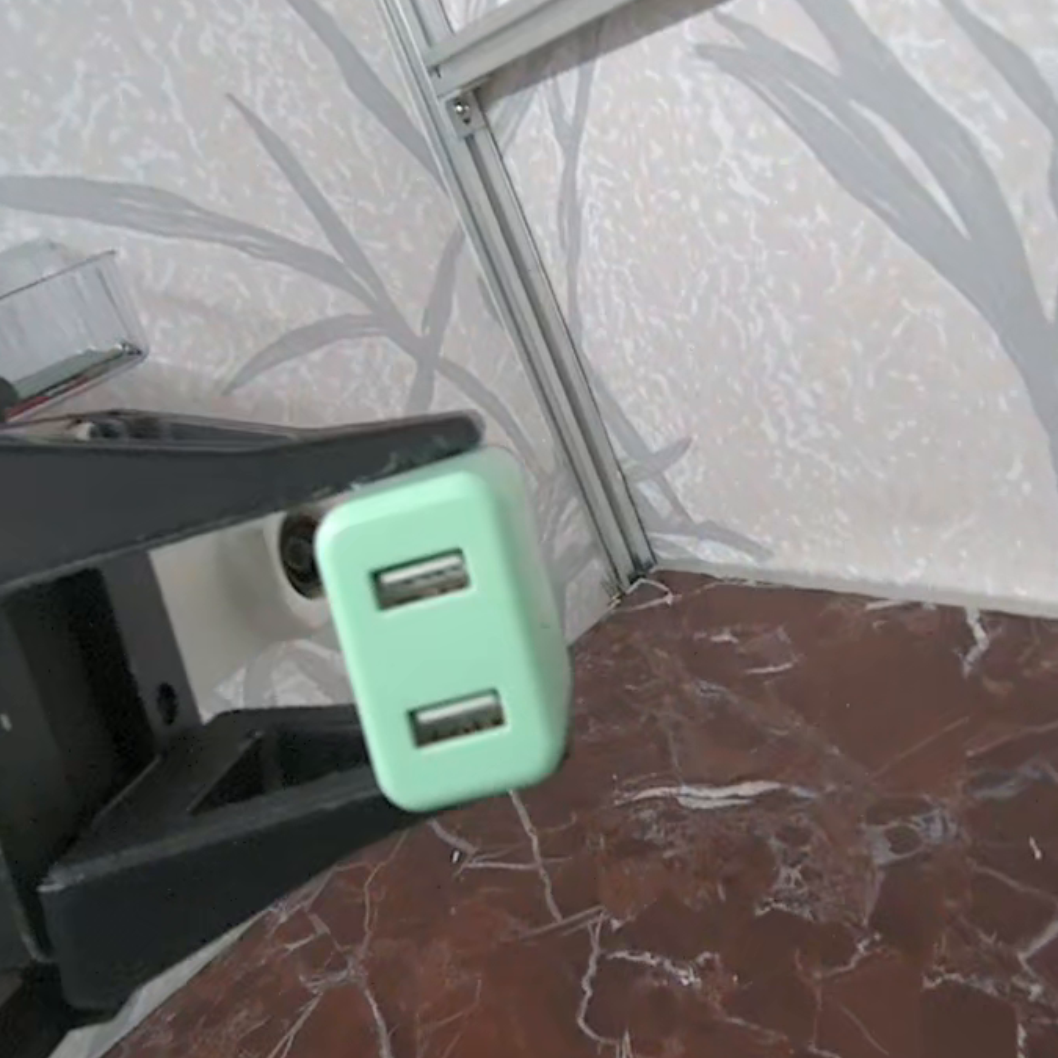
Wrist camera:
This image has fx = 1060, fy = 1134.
Query: Longest visible extent of the green plug? Measure in millimeters. Roughly is fine. Leave out the unit.
Result: 41
Query: Let's figure out how wide the green plug is. Measure in millimeters. Roughly is fine. Leave out the unit.
Result: 28
